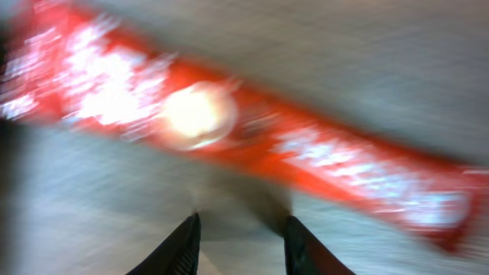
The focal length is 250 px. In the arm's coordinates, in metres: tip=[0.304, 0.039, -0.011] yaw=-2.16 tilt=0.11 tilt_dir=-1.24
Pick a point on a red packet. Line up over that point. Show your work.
Red packet: at (92, 81)
Spot straight below the gripper: (241, 224)
Offset right in the picture: about -0.046 m
Offset up in the picture: about 0.055 m
Picture right, in the arm's axes = (cos(yaw), sin(yaw)) = (cos(-2.16), sin(-2.16)) = (-0.556, -0.831)
Picture up, in the arm's axes = (-sin(yaw), cos(yaw)) = (0.831, -0.556)
Move = offset right * picture right + offset up * picture up = -0.046 * (-0.556, -0.831) + 0.055 * (0.831, -0.556) = (0.071, 0.008) m
Goal = tip + move = (0.304, 0.039) + (0.071, 0.008) = (0.375, 0.047) m
Length of the move = sqrt(0.071^2 + 0.008^2) = 0.071 m
Already lined up (within 0.02 m)? 0.071 >= 0.02, so no
